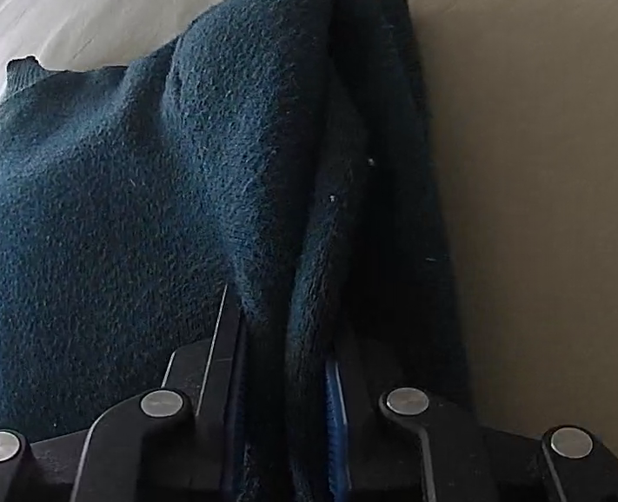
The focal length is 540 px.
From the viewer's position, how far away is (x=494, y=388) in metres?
0.162

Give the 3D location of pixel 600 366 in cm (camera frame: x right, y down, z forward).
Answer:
(8.8, 3.8, 14.5)

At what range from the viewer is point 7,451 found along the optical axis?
66 mm

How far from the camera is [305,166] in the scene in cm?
12.4

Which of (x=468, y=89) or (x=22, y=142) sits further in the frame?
(x=22, y=142)

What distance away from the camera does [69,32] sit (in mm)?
386

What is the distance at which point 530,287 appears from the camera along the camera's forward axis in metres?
0.162

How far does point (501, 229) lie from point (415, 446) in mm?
112

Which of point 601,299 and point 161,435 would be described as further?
point 601,299

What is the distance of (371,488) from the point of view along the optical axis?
0.070 metres

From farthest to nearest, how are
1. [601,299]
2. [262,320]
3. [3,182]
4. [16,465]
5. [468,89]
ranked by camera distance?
[3,182], [468,89], [601,299], [262,320], [16,465]

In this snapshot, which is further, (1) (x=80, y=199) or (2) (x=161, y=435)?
(1) (x=80, y=199)

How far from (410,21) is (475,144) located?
0.061 metres

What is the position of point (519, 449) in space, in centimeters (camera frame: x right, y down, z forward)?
(3.3, 3.2, 7.7)

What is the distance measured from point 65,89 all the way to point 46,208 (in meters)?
0.091

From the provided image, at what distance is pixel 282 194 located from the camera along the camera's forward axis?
12.0cm

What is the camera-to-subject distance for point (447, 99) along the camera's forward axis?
191mm

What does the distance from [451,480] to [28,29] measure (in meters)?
0.545

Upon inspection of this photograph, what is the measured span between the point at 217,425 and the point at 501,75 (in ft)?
0.524

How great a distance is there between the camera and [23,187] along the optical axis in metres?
0.229

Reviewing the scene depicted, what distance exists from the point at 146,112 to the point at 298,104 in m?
0.100

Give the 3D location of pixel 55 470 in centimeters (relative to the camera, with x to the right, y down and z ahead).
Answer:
(-3.7, 3.5, 7.0)

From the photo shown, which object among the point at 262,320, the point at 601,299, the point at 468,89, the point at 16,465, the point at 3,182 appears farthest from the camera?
the point at 3,182
